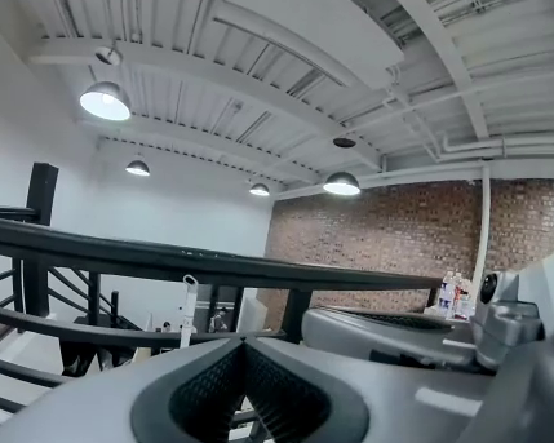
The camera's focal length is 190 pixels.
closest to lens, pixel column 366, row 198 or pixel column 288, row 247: pixel column 366, row 198
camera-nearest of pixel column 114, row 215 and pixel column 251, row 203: pixel column 114, row 215
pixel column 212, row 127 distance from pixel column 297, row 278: 3.83 meters
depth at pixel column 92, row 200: 3.65 meters
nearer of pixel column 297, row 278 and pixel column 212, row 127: pixel column 297, row 278
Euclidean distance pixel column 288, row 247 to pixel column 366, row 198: 2.58 meters
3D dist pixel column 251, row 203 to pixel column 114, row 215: 4.04 meters
